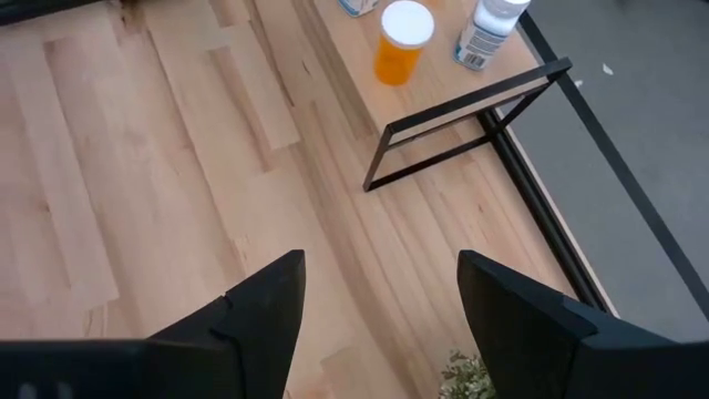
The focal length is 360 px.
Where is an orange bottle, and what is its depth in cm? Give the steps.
Position in the image: (407, 18)
Edges: (380, 39), (423, 45)
Size in pixels = √((423 - 380)² + (45 - 39)²) = 43 px
Actual size ≈ 3.8 cm
Depth = focal length × actual size / size in pixels = 360 × 3.8 / 43 = 31.8 cm
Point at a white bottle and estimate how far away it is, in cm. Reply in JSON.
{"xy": [493, 18], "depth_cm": 31.2}
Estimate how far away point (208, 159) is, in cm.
47.3
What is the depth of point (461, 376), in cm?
31.7
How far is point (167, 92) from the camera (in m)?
0.490
